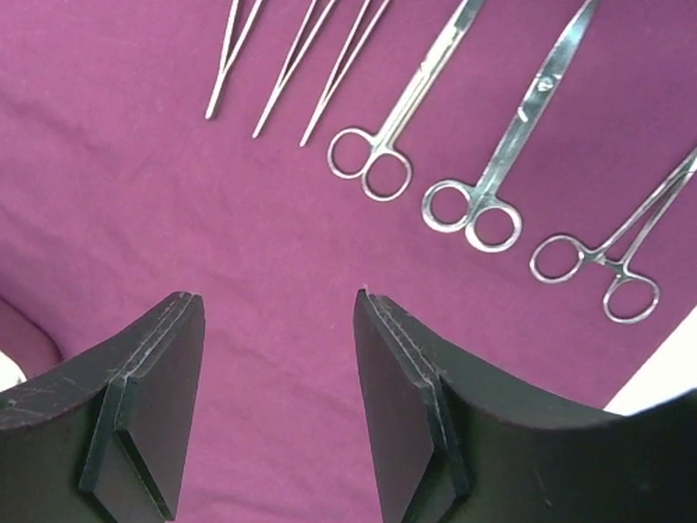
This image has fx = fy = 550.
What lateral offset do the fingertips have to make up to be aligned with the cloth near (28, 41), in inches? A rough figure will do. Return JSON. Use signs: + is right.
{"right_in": -6}
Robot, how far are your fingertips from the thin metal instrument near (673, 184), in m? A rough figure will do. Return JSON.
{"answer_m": 0.23}
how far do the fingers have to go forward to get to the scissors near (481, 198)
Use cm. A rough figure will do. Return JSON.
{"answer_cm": 12}
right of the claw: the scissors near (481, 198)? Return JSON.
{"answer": true}
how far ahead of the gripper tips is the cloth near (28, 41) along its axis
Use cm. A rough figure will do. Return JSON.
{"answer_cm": 23}
